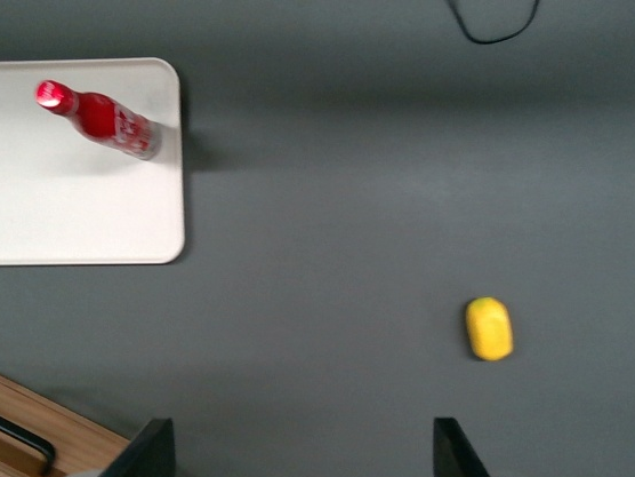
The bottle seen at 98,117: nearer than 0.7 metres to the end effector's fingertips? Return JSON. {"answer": true}
